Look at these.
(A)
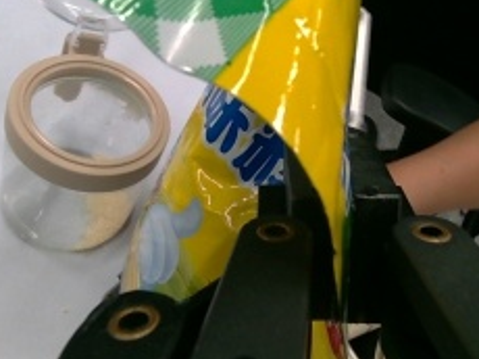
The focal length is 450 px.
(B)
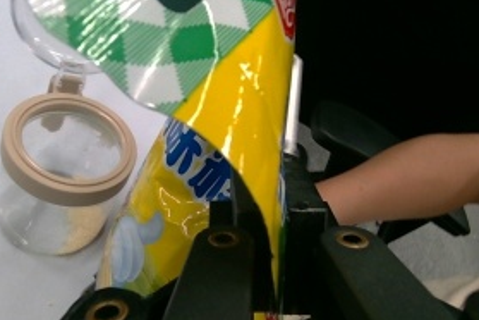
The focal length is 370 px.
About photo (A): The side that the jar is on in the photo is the left.
